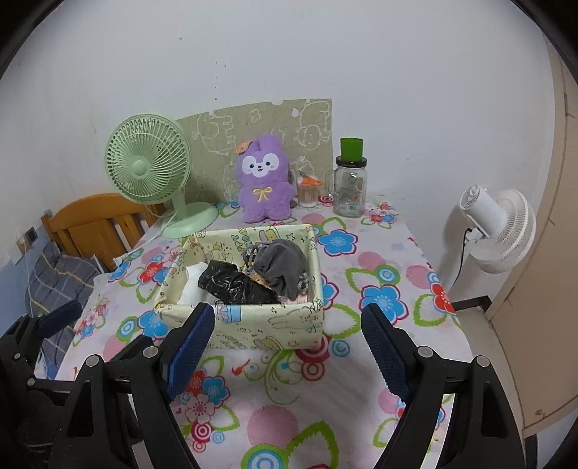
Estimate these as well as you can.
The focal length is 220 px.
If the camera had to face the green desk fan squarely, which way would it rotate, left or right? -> left
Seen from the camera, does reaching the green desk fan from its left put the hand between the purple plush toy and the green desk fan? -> no
